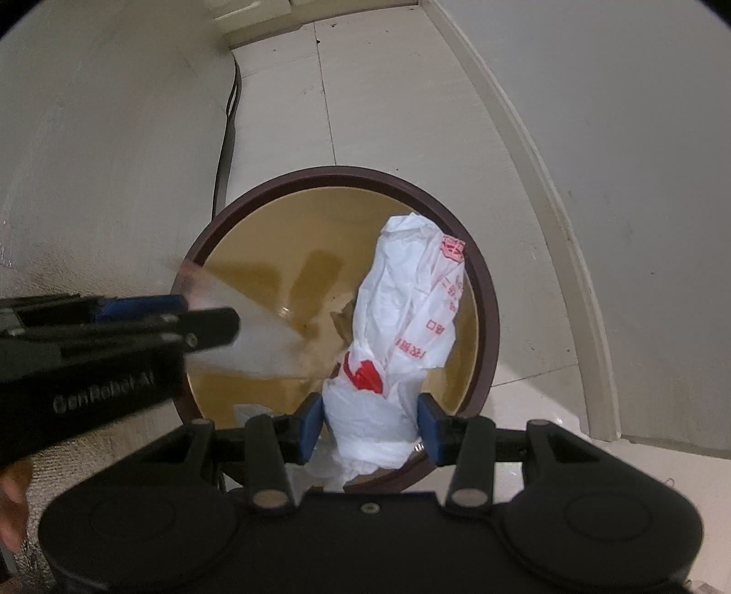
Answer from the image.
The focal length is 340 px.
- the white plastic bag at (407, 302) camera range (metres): 0.13
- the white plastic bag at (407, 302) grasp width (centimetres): 4
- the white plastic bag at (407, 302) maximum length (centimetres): 10
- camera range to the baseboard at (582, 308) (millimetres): 400
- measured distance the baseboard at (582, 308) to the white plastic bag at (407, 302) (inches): 15
